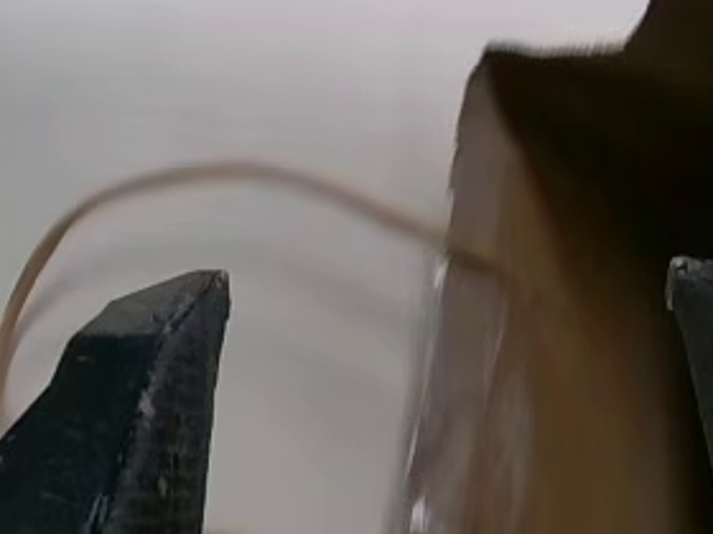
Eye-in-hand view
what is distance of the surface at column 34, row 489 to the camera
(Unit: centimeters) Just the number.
6.6
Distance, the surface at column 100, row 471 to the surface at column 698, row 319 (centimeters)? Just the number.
5.9
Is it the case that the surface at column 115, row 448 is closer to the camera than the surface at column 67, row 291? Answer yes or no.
yes
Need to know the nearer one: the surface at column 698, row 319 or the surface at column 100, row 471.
surface at column 100, row 471
